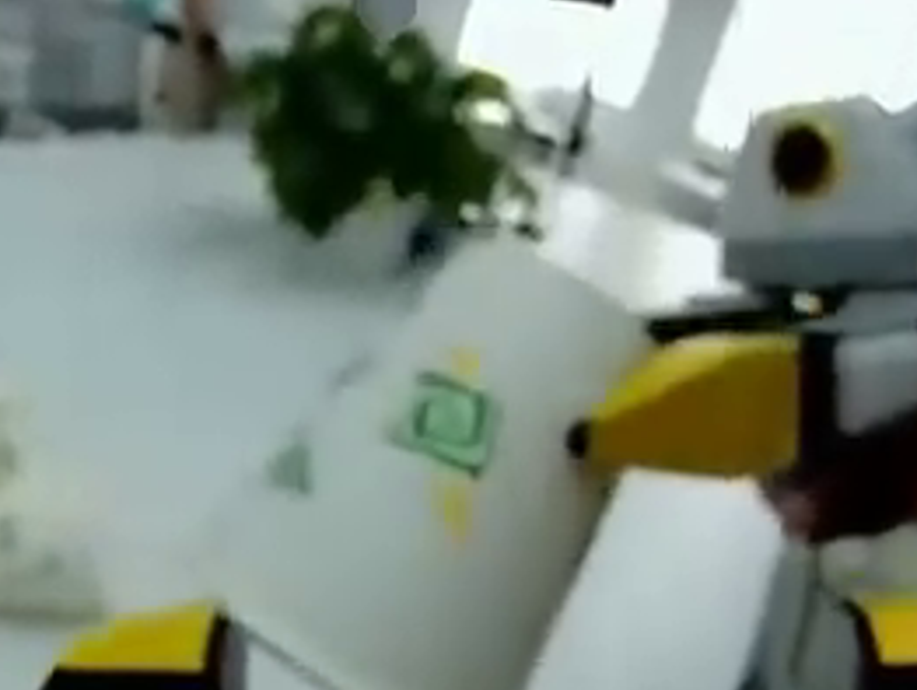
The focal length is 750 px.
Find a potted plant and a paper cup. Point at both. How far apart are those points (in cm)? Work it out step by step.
Potted plant: at (379, 131), depth ~ 76.1 cm
Paper cup: at (400, 551), depth ~ 10.8 cm
Gap in the image plane ~ 24.5 cm
Depth gap = 76.1 - 10.8 = 65.3 cm
Distance = sqrt(gap in the image plane**2 + depth gap**2) = sqrt(24.5**2 + 65.3**2) = 69.7 cm
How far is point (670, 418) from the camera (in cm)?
13.1
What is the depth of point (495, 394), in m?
0.122
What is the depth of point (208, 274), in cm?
75.9
